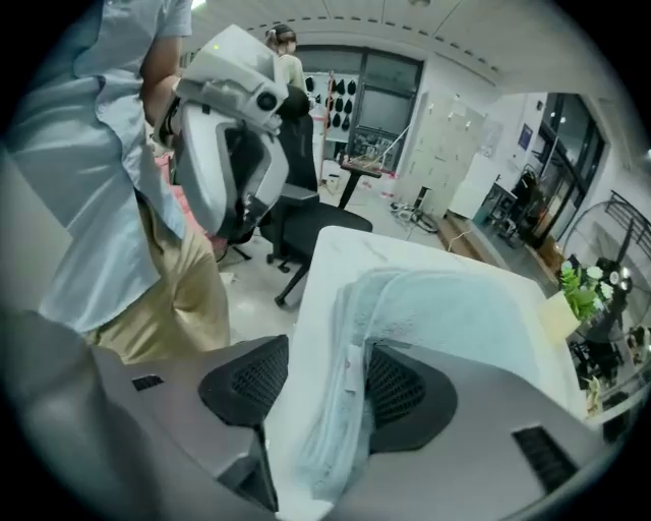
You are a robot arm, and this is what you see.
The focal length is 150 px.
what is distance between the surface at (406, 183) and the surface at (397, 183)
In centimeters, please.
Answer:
13.9 cm
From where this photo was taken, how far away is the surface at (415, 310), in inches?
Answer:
5.9 in
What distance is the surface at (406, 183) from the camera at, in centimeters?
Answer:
200.6 cm
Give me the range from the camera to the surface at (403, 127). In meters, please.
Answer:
1.931 m
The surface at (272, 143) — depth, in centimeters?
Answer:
11.2 cm
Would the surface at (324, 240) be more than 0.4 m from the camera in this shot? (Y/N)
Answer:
N
